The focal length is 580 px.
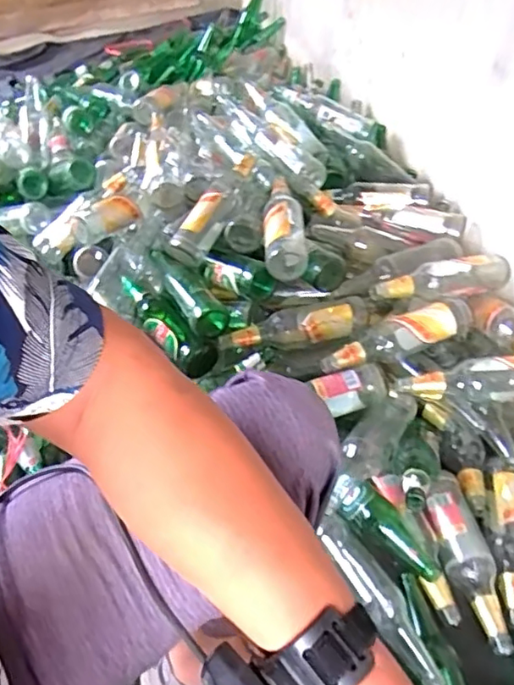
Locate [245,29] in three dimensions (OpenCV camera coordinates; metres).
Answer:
(-0.042, -1.120, 2.074)

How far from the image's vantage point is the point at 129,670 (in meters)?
0.418

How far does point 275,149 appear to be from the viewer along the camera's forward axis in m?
1.124

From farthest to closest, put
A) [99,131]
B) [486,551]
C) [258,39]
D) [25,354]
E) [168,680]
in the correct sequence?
[258,39] > [99,131] > [486,551] > [168,680] > [25,354]

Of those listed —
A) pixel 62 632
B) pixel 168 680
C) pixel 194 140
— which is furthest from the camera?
pixel 194 140

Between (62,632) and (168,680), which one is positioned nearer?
(62,632)

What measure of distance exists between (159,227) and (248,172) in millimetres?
198

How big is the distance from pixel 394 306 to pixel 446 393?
8.80 inches

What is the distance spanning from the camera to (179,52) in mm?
1682

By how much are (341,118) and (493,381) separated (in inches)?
28.26

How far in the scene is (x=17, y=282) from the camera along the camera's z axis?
28.9 centimetres

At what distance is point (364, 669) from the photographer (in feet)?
0.999

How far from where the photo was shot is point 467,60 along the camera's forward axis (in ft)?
3.462

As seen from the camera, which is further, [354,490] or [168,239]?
[168,239]

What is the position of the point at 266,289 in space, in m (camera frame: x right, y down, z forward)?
(0.015, -0.091, 0.994)

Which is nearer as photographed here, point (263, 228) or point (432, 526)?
point (432, 526)

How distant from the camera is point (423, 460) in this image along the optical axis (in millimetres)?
871

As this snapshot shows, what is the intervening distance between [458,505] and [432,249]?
17.65 inches

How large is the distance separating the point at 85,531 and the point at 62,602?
0.048m

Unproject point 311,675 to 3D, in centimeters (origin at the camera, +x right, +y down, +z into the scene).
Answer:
(2.8, 17.5, 30.6)

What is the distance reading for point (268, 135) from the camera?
1.129 m

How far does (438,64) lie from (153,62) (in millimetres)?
875

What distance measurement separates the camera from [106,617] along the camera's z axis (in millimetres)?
389
